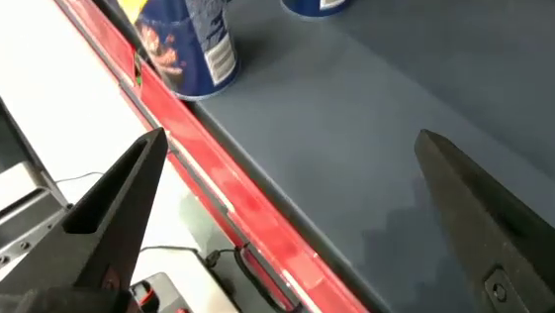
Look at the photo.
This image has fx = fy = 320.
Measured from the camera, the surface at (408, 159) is 0.21 m away.
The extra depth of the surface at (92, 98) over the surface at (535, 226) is 1.26 m.
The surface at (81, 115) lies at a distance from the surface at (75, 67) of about 0.26 m.
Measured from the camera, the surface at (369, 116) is 0.23 m away.
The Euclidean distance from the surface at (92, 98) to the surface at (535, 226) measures 1.54 m.
